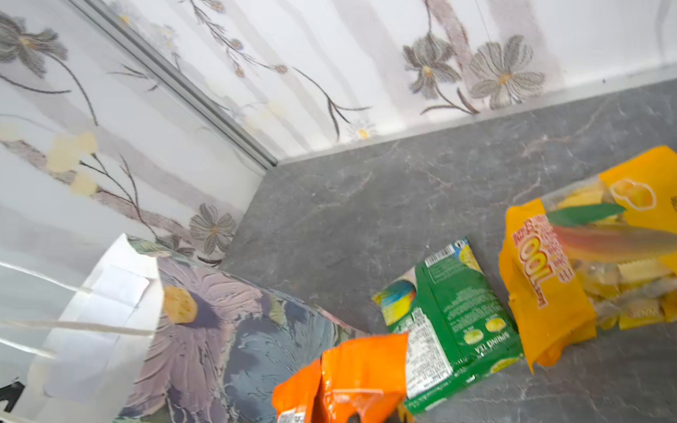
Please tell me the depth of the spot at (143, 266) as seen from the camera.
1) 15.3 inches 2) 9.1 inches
1
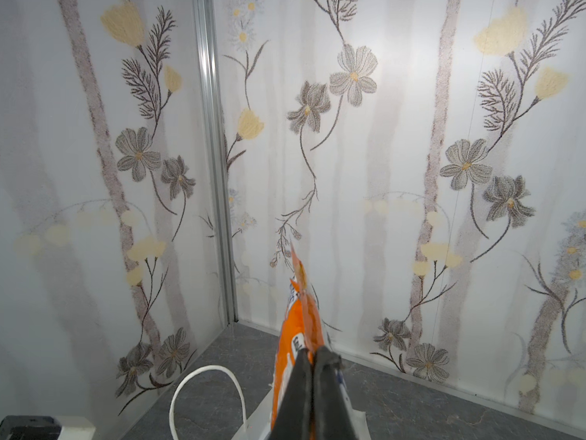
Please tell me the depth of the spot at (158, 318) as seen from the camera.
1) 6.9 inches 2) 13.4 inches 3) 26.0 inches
3
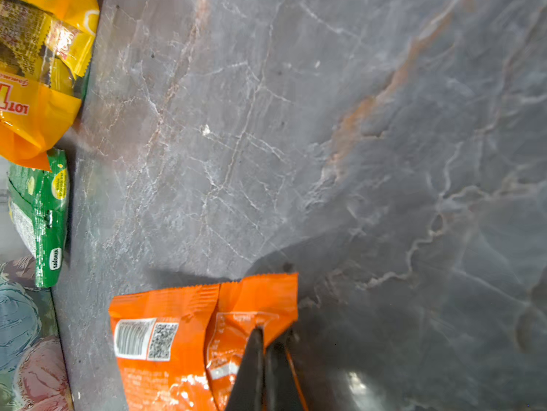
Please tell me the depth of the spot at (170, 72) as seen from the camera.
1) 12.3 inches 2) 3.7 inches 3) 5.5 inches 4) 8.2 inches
3
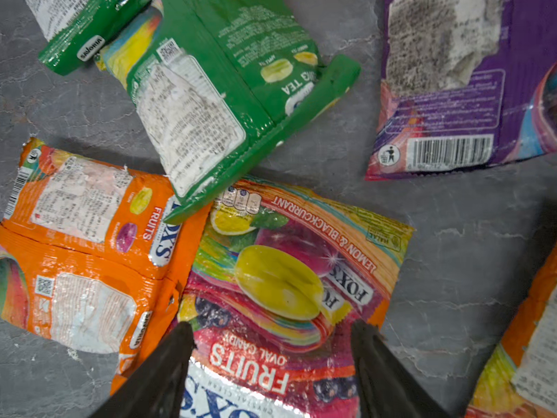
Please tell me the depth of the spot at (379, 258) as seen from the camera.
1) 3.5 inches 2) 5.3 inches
2
